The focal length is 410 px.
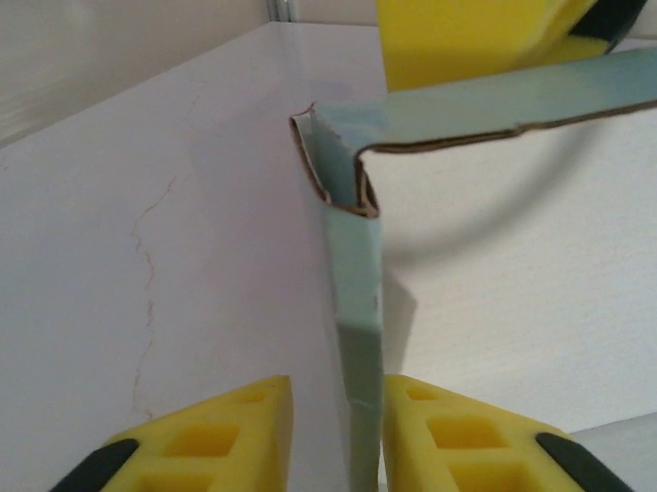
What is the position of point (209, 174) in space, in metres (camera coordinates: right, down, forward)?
(-0.092, -0.055, 0.313)

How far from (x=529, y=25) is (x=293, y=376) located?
0.507 feet

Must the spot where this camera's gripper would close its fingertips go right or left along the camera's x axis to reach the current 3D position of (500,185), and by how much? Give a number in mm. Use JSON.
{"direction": "right", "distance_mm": 26}

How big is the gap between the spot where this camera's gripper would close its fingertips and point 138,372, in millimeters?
132

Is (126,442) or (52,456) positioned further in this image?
(52,456)

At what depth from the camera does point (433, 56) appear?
0.226 ft

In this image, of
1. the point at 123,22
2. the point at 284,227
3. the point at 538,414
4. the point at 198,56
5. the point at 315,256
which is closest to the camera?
the point at 538,414

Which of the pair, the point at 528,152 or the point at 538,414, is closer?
the point at 528,152

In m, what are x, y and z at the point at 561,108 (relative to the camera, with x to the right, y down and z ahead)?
(0.036, -0.021, 0.062)

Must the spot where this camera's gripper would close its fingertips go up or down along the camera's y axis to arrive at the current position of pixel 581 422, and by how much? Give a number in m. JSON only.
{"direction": "down", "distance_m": 0.025}

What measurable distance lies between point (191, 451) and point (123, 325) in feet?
0.53

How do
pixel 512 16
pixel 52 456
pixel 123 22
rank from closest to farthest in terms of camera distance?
pixel 512 16 < pixel 52 456 < pixel 123 22

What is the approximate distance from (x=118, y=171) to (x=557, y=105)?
343 mm

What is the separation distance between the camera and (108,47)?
1.570 feet

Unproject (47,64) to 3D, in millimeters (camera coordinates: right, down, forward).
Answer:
(-304, -196, 431)

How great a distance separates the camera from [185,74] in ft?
1.63

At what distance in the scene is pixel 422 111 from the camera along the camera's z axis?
0.218 feet

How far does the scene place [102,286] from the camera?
232 millimetres

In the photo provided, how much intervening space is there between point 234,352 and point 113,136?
11.65 inches

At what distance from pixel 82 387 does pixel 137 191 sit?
165mm

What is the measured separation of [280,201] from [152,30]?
1.311ft

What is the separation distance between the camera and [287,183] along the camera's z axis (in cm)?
29.2

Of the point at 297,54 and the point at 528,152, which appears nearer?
the point at 528,152

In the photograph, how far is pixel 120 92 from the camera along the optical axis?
0.51m

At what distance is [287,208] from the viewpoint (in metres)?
0.27

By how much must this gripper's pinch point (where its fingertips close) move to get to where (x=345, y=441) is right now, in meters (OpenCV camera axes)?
(0.005, 0.039, 0.058)

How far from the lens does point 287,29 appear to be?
1.998 ft
